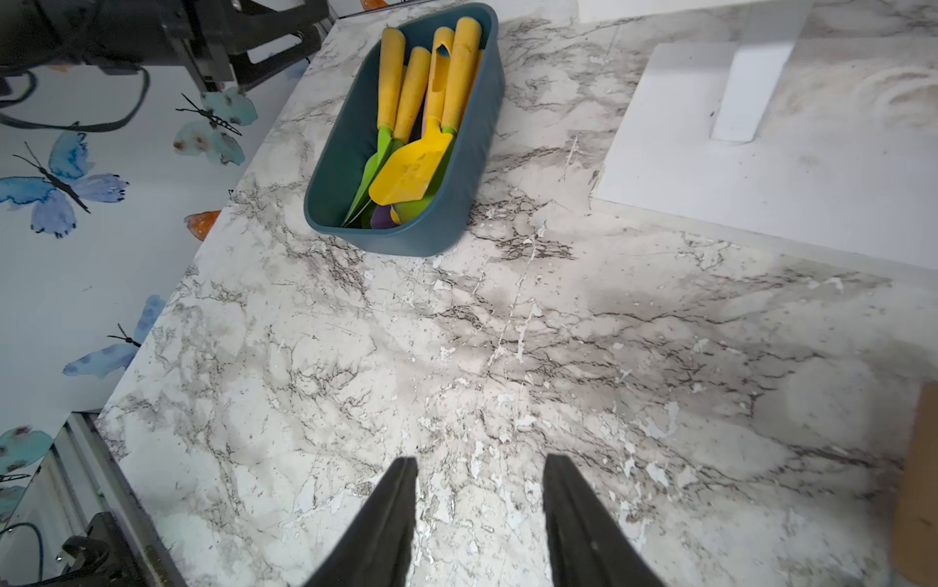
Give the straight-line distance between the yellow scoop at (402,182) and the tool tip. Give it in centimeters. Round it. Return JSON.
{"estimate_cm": 26}
